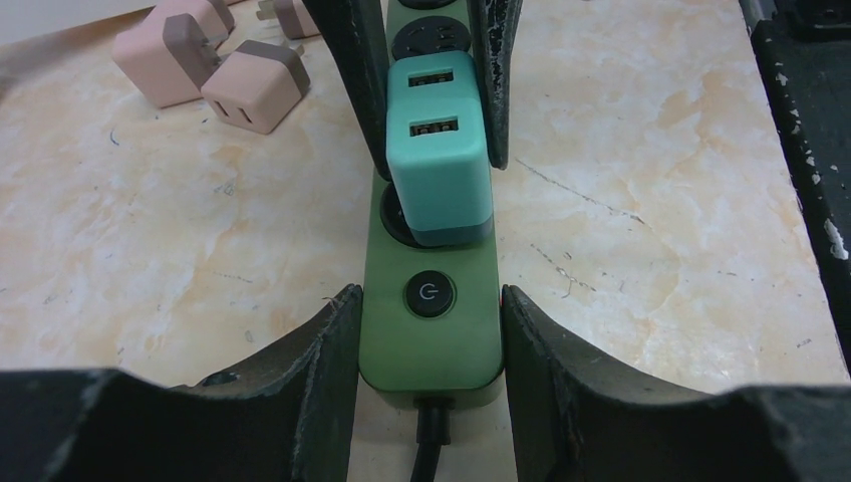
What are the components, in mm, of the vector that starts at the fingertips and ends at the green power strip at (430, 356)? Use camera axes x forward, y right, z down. (-20, -1, 15)
